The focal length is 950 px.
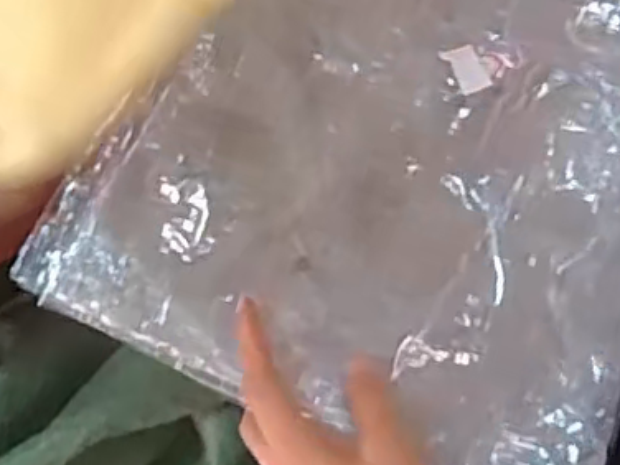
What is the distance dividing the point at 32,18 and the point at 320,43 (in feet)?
0.818

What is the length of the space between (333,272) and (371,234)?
0.030 m

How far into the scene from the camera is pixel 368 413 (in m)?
0.445

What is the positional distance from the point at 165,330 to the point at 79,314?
4.6 cm

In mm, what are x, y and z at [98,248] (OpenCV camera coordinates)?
(-107, 7, 490)

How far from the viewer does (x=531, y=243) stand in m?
0.500

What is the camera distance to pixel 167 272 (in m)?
0.490

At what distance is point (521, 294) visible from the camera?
492 millimetres

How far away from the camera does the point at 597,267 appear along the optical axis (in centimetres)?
49.0

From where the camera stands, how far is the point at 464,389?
471 mm

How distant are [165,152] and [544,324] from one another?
216 millimetres

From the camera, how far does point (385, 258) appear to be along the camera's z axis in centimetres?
50.3

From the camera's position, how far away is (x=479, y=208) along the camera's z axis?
0.509 metres

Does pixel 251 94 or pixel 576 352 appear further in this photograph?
pixel 251 94

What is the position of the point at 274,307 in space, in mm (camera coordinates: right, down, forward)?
(-17, 37, 488)

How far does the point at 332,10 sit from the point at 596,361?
0.800 ft

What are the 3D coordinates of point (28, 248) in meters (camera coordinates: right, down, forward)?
(-0.143, 0.007, 0.494)

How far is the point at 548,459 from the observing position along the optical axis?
0.446 meters

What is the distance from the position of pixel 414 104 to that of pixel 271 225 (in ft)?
0.350
